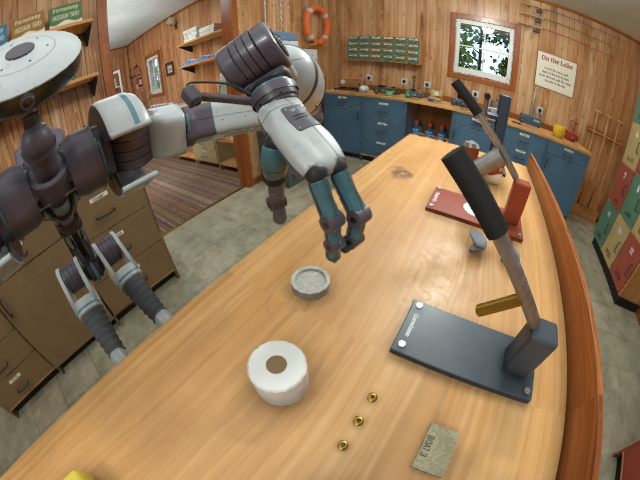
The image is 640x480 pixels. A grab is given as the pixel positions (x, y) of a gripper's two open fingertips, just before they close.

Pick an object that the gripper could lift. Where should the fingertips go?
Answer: [[284, 286], [336, 283]]

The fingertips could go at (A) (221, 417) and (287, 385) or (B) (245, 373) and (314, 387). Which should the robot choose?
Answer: B

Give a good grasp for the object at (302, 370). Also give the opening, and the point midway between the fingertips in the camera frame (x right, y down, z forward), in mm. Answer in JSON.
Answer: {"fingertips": [[244, 386], [315, 365]], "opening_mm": 89, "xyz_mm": [-47, 162, 291]}

